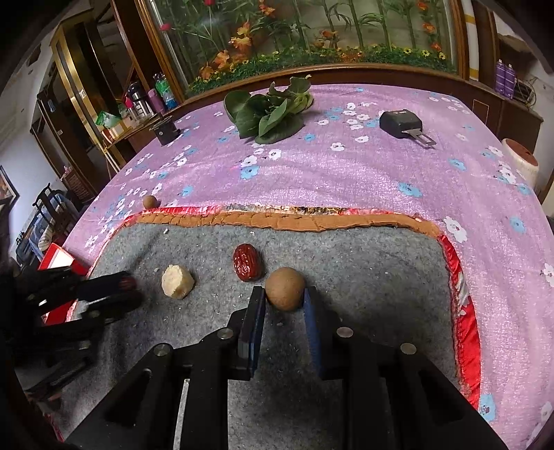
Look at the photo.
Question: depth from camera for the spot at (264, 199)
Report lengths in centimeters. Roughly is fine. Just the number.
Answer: 19

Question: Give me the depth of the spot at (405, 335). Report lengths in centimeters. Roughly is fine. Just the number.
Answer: 9

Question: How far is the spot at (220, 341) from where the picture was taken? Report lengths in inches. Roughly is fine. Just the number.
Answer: 3

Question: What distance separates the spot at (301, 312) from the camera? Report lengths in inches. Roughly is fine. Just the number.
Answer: 5

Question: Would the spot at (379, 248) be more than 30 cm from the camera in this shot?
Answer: No

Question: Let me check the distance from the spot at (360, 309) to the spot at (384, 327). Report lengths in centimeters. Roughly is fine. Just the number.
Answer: 2

